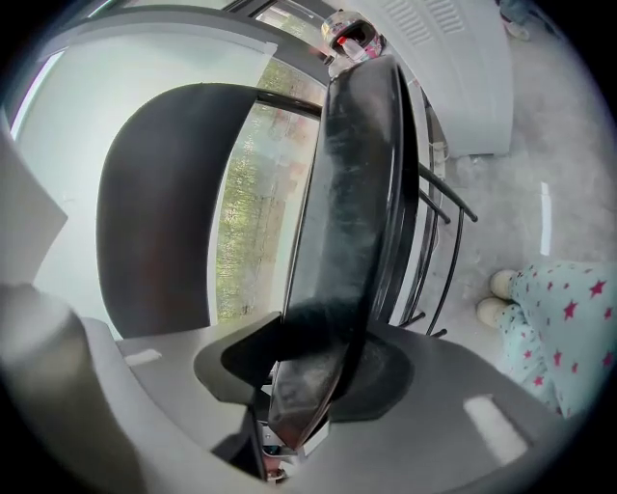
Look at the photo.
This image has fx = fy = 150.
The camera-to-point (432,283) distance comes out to 48.7 centimeters.
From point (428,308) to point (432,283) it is 11.5 centimeters.
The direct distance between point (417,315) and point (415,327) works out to 6.3 centimeters.
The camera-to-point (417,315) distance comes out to 49.3 centimeters.
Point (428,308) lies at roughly 49.2 centimeters from the camera.
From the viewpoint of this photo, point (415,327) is 50.0 centimeters away.
